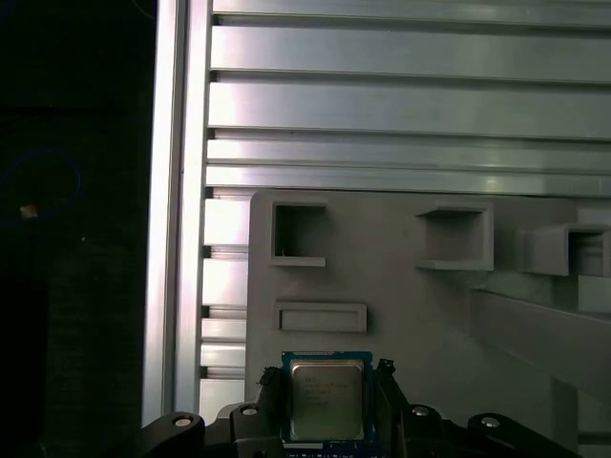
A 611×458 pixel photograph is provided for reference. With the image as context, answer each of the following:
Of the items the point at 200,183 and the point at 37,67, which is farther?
the point at 37,67

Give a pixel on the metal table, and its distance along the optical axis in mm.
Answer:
(383,96), 259 mm

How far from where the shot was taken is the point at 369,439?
145 millimetres

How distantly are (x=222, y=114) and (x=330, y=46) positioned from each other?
0.088 metres

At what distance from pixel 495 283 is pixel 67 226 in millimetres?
1193

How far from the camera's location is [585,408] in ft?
0.826

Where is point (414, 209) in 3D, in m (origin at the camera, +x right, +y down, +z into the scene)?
(0.073, -0.016, 0.249)

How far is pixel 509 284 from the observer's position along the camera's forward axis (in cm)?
24.8

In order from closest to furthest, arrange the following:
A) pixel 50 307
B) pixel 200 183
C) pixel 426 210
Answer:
1. pixel 426 210
2. pixel 200 183
3. pixel 50 307

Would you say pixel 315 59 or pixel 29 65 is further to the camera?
pixel 29 65

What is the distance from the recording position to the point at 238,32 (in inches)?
10.23

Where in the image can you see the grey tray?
(401, 315)

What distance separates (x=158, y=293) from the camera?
0.828ft

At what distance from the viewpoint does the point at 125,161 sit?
1.113m

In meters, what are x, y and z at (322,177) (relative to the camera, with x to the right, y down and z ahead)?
(0.012, -0.038, 0.257)

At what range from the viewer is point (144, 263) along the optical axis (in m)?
1.103

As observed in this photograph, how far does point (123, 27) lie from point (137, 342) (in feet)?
3.082

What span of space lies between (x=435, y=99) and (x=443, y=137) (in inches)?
1.05

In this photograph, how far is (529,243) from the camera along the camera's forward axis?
0.787 ft
